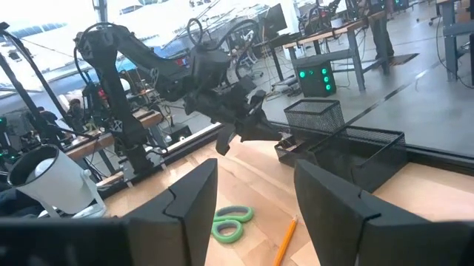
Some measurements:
To make the centring error on the organizer seen at column 361, row 154 worse, should the camera be rotated left or right?
Options: right | left
=> left
If this photo were printed and then turned round through a half circle, which side would the organizer seen at column 361, row 154 be on, right or left?
Options: right | left
=> left
